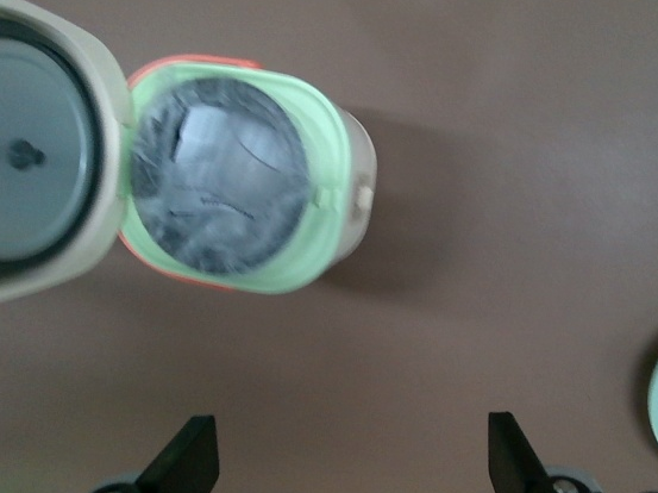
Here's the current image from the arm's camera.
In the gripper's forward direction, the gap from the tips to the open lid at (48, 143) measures 12.4 centimeters.
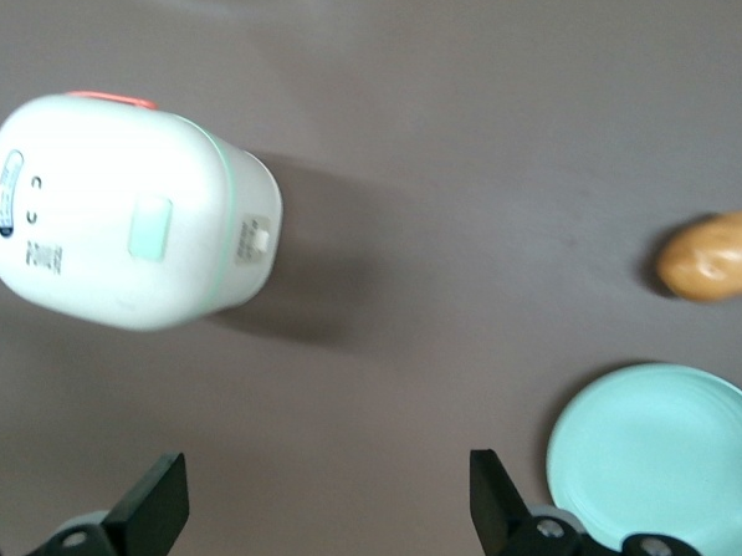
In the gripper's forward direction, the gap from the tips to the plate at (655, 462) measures 27.4 centimeters.
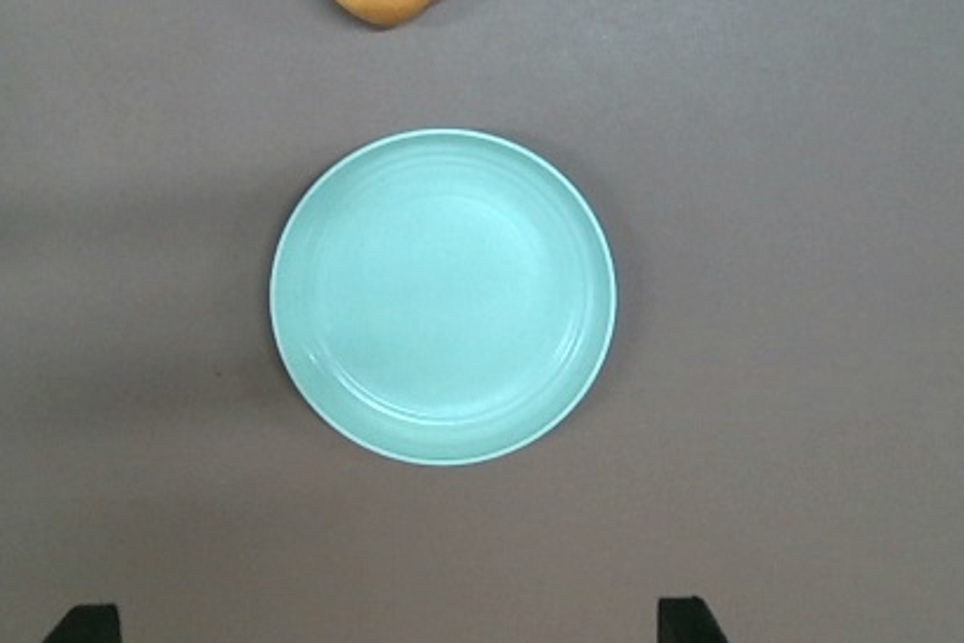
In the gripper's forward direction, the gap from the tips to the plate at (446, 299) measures 37.8 centimeters.
